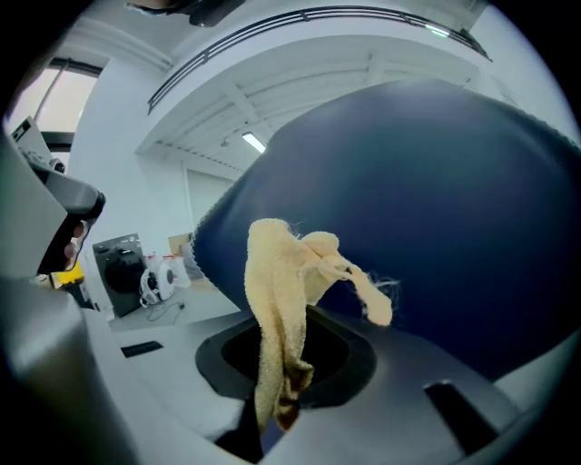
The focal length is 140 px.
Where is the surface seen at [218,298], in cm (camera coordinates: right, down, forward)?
(-78.5, 69.5, 130.5)

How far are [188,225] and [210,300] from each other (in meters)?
2.24

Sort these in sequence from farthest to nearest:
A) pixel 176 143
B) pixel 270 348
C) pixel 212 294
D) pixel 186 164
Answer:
pixel 186 164
pixel 176 143
pixel 212 294
pixel 270 348

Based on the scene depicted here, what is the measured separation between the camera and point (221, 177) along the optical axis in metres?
3.89

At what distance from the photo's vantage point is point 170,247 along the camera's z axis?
7.098 feet

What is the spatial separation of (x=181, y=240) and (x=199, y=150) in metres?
2.18

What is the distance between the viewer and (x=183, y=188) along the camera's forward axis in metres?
2.60

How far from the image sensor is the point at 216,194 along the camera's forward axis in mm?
3754

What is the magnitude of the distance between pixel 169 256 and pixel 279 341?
238.4cm

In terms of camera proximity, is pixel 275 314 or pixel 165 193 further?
pixel 165 193

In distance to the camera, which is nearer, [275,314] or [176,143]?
[275,314]

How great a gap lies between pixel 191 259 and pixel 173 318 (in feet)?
5.71

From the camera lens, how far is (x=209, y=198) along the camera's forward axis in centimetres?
346.5

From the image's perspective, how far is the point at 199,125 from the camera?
1.84 meters

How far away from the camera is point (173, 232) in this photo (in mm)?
2322

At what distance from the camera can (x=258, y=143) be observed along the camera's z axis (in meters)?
2.46

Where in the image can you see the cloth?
[272, 309]

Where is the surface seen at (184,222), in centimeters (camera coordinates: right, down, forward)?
(-237.2, -26.2, 260.6)
